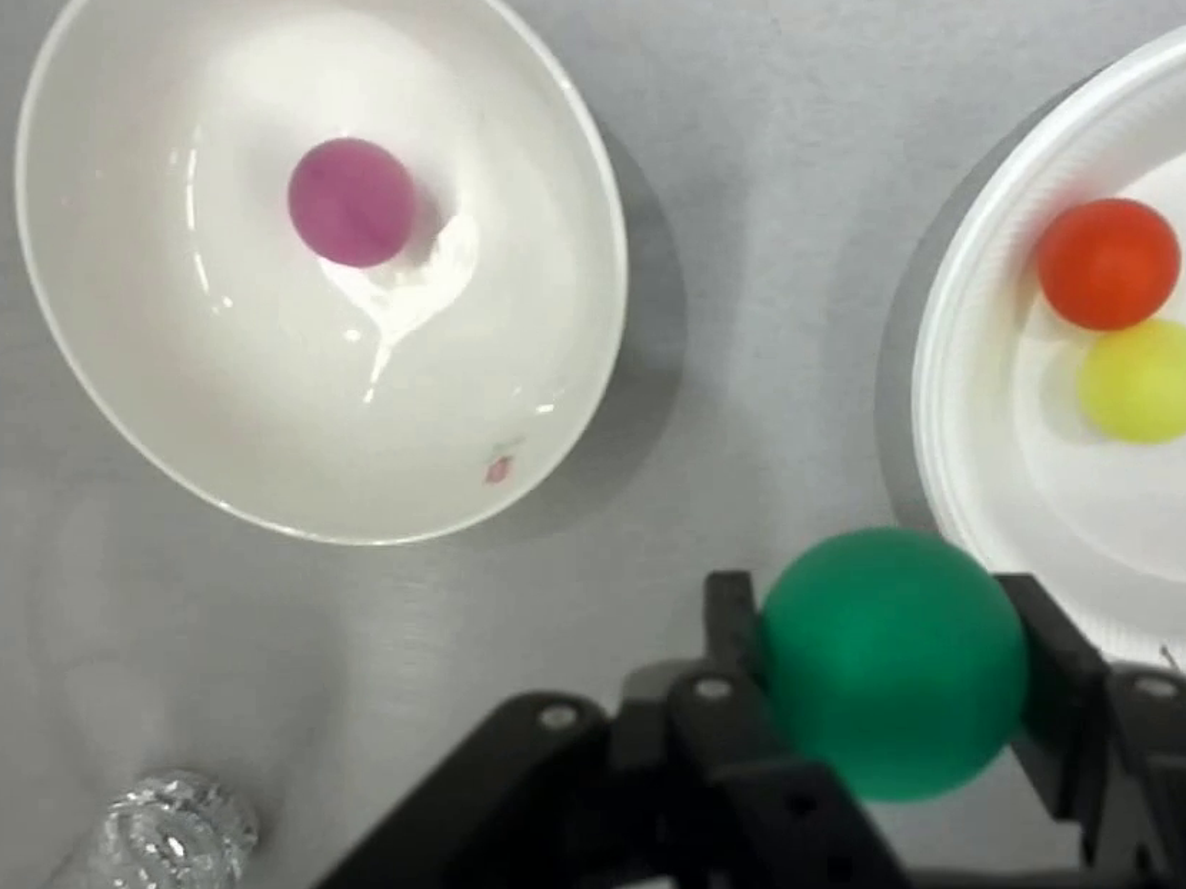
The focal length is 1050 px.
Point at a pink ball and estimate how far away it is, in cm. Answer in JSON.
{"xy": [355, 203], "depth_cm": 32.2}
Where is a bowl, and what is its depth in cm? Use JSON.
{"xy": [212, 418], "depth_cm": 34.0}
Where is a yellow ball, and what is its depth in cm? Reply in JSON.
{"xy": [1150, 382], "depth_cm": 32.2}
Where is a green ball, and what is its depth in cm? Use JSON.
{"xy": [893, 668], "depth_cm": 14.0}
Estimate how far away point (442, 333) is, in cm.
36.1
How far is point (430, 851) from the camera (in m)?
0.097
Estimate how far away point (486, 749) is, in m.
0.113
